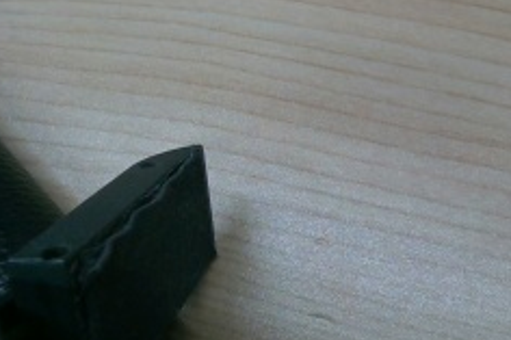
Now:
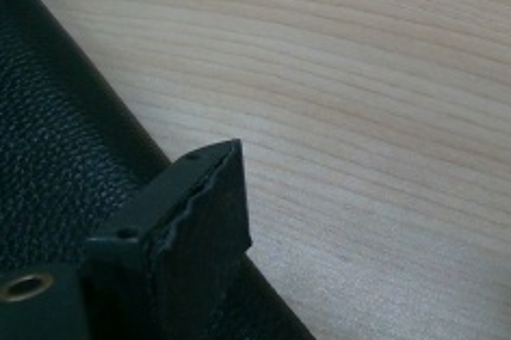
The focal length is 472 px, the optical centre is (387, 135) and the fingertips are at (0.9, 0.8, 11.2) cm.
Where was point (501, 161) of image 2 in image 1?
out of view
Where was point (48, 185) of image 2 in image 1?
out of view
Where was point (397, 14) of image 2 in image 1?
out of view
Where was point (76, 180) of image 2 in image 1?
out of view
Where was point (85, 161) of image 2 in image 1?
out of view
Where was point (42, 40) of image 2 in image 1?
out of view
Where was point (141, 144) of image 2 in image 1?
[8, 180]
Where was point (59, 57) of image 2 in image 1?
out of view
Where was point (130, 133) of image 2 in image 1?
out of view
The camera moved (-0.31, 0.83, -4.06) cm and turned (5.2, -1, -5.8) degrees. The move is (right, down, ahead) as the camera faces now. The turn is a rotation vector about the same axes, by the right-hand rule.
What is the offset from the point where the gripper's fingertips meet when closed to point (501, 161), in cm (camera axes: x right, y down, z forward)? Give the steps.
In image 1: out of view, so can't triangulate
Depth by eye ≈ 14.4 cm
Right of the camera = (x - centre x) × depth / focal length = (501 - 387) × 14.4 / 472 = 3.5 cm
Down from the camera = (y - centre y) × depth / focal length = (161 - 135) × 14.4 / 472 = 0.8 cm
From the fingertips = (right, down, depth) - fingertips = (3.5, 0.8, 14.4) - (0.9, 0.8, 11.2) = (2.6, 0.0, 3.2) cm
Would closing now pinch that exact spot? no
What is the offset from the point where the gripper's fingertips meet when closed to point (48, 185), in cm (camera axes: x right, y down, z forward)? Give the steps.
In image 1: out of view, so can't triangulate
Depth by eye ≈ 11.8 cm
Right of the camera = (x - centre x) × depth / focal length = (48 - 387) × 11.8 / 472 = -8.5 cm
Down from the camera = (y - centre y) × depth / focal length = (185 - 135) × 11.8 / 472 = 1.2 cm
From the fingertips = (right, down, depth) - fingertips = (-8.5, 1.2, 11.8) - (0.9, 0.8, 11.2) = (-9.4, 0.4, 0.6) cm
Would closing now pinch that exact spot? no
